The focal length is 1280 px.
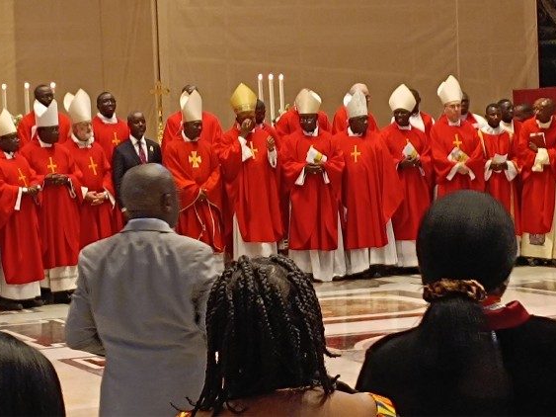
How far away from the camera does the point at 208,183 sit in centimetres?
1350

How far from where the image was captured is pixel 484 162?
14.9 m

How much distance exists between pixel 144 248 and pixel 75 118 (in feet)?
29.7

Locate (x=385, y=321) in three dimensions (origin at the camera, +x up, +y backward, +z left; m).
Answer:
(-0.95, -10.71, -0.90)

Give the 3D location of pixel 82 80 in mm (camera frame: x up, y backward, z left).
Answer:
(1914, -19071, 2926)

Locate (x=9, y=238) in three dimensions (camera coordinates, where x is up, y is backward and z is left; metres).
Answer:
(-0.30, -12.73, 2.69)

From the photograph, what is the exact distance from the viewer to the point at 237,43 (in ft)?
59.7

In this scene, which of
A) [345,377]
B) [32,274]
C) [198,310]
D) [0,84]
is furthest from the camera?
[0,84]

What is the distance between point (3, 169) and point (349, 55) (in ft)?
25.1

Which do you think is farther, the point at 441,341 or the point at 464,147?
the point at 464,147

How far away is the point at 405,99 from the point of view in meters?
14.7

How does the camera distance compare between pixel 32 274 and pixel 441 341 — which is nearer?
pixel 441 341

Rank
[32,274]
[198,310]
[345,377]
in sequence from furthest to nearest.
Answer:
[32,274], [345,377], [198,310]

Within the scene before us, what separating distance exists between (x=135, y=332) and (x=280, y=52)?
14221 millimetres

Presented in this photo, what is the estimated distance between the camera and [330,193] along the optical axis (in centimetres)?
1412

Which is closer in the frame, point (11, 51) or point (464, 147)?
point (464, 147)

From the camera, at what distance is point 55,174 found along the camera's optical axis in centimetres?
1292

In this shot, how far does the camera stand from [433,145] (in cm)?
1478

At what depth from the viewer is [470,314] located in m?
2.79

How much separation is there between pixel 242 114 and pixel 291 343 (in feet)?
36.0

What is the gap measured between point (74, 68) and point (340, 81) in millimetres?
3972

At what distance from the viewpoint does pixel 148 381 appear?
4546 millimetres

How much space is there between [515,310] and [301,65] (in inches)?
626
